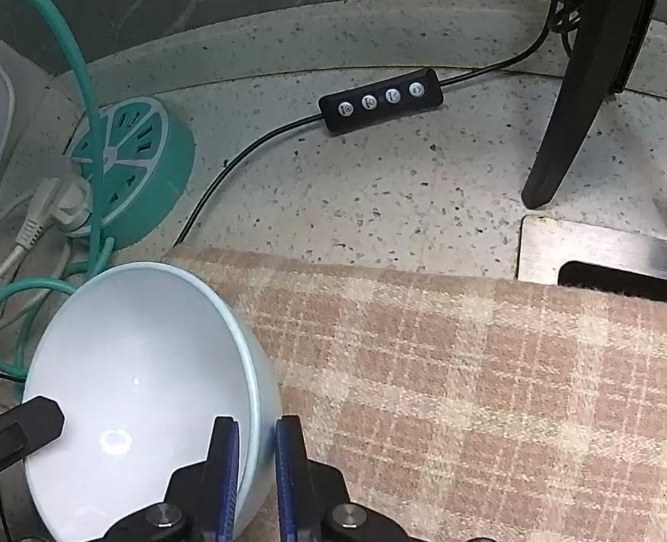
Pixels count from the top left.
Determine whether the pale blue bowl seen at (140, 362) or the black inline switch seen at (379, 100) is closer to the camera.
Answer: The pale blue bowl
Judging by depth only, is the plaid cloth seen at (539, 391) nearer to the viewer than the round teal power strip seen at (133, 162)? Return a boolean.
Answer: True
From this vantage point, how far off is the spot at pixel (471, 352)? Round it.
Answer: 16 cm
